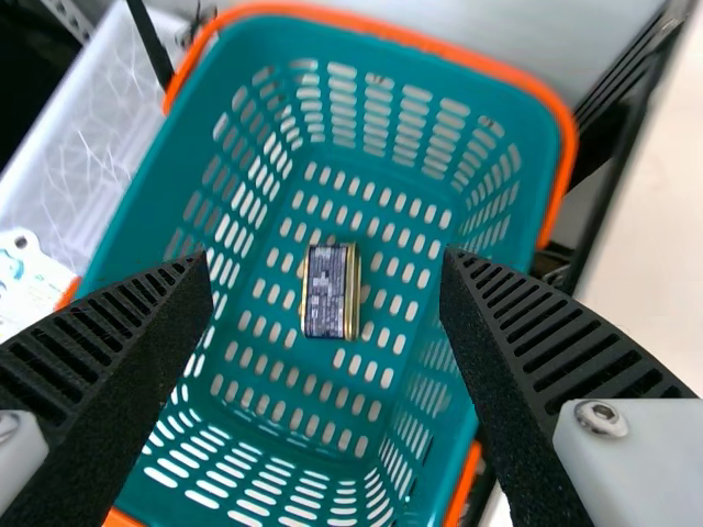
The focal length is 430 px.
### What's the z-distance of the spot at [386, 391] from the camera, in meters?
Roughly 0.446 meters from the viewpoint.

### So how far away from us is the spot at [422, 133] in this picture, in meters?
Close to 0.407 meters.

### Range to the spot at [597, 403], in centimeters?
6.8 centimeters, roughly.

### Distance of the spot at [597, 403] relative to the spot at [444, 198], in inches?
Roughly 16.8 inches in a straight line.

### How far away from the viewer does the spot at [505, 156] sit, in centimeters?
About 35.0 centimeters.

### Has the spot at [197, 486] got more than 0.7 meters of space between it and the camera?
No.

